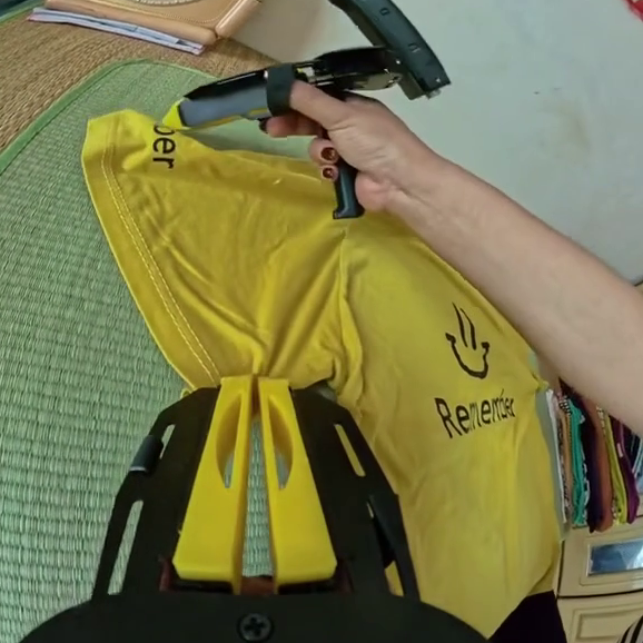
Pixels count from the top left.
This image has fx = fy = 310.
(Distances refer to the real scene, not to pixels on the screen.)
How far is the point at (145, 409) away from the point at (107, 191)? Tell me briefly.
About 14.9 cm.
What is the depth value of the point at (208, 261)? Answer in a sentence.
It's 19.2 cm away.
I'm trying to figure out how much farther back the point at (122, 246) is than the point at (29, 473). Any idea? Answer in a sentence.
The point at (122, 246) sits 8.0 cm further back.
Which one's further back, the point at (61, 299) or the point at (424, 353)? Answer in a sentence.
My answer is the point at (424, 353).
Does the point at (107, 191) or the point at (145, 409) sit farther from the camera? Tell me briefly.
Probably the point at (107, 191).
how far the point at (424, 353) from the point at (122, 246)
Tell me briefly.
Roughly 27.2 cm in a straight line.
